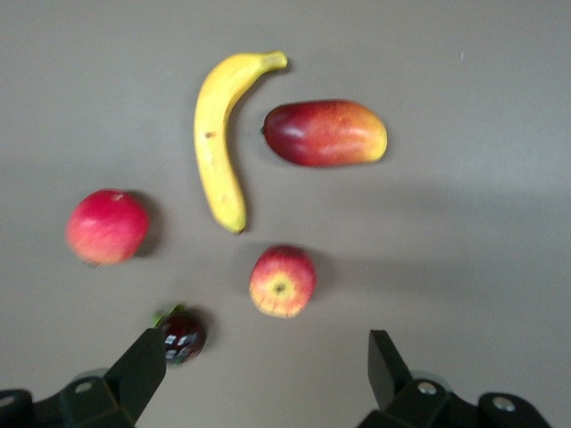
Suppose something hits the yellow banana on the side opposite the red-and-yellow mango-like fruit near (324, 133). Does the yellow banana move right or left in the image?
Right.
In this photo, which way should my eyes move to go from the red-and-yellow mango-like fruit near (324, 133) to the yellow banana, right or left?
Left.
